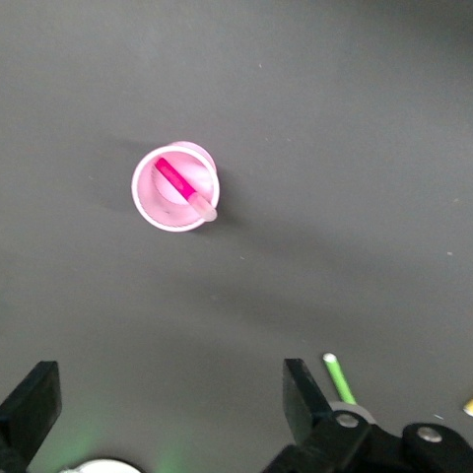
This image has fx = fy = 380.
- My fingers need to get to the pink marker seen at (195, 199). Left or right, up or down, forward or back, by how much each (m)? Answer in a sentence.
- 0.008 m right, 0.085 m up and 0.287 m forward to get there.
- Fingertips to the pink cup seen at (160, 202), what's the distance (m)? Tell me briefly.
- Looks like 0.321 m.
